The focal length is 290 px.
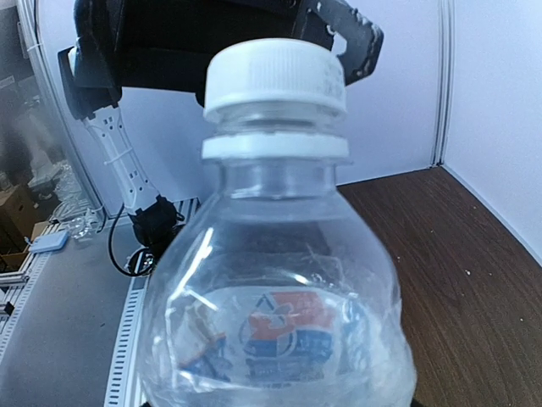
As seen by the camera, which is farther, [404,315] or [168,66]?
[404,315]

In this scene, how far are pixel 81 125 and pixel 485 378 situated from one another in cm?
95.5

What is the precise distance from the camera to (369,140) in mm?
723

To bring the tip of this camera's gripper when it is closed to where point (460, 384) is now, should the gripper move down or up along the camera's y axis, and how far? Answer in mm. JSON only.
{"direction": "down", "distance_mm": 201}

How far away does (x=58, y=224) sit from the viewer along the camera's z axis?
0.756m

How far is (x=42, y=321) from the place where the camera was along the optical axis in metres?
0.453

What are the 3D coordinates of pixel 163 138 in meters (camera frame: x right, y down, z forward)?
(-0.274, -0.154, 0.657)

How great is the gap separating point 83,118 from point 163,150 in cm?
29.6

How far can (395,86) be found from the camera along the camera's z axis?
651 mm

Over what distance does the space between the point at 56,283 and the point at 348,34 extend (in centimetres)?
77.4

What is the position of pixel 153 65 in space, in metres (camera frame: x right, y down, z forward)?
(-0.055, -0.062, 0.112)

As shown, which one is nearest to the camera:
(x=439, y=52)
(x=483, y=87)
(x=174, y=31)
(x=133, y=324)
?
(x=174, y=31)

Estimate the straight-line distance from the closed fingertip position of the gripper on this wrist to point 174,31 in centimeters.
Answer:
13.8

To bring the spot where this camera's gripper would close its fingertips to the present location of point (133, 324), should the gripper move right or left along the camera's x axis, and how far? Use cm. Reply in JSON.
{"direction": "left", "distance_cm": 26.1}

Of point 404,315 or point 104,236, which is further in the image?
point 104,236

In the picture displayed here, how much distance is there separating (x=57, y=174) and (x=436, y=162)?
1.473 metres

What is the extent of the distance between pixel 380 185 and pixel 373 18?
0.416m

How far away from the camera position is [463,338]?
34.2 cm

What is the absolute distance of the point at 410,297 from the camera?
0.428 m

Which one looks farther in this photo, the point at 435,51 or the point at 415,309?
the point at 435,51

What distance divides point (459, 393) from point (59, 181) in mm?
1298

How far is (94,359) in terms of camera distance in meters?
0.388

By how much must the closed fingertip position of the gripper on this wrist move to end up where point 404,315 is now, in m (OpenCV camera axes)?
(0.205, 0.126, 0.312)

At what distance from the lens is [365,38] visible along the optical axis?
7.6cm

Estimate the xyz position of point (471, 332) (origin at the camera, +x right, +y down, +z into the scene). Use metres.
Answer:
(0.307, 0.205, 0.345)

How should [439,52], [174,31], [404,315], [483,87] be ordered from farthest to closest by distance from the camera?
1. [439,52]
2. [483,87]
3. [404,315]
4. [174,31]

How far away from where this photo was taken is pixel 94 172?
0.665 metres
